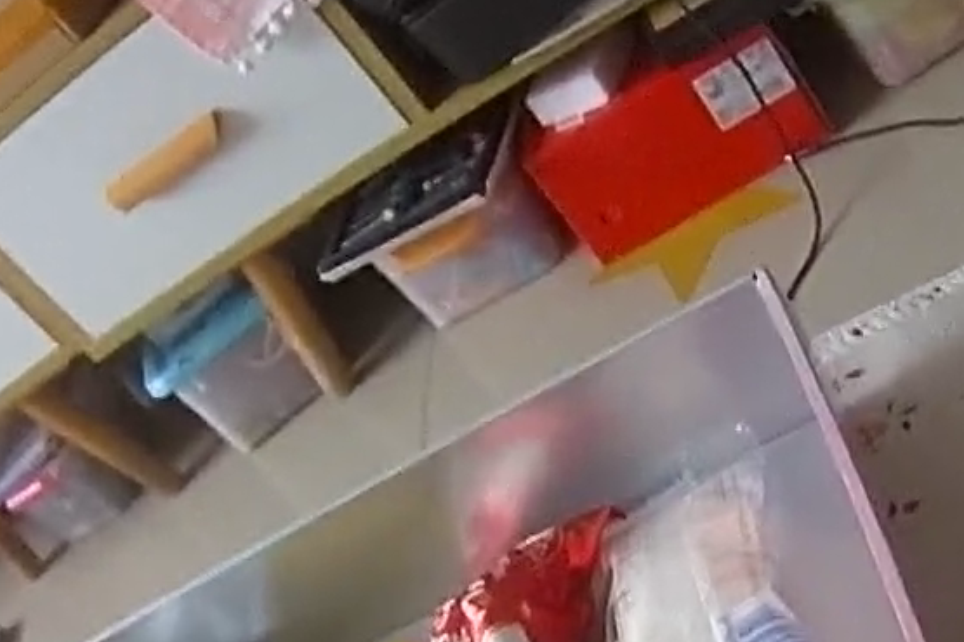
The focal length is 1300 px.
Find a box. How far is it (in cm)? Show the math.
Position in the image: (700, 129)
Opposite edges: (556, 210), (794, 73)
Size in pixels = sqrt((794 - 556)^2 + (210 - 73)^2) = 275 px
Actual size ≈ 21.6 cm
Distance = focal length * actual size / size in pixels = 1300 * 21.6 / 275 = 102.1 cm
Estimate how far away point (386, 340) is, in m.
1.185
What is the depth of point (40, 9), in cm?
90.3
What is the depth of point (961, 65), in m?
0.928
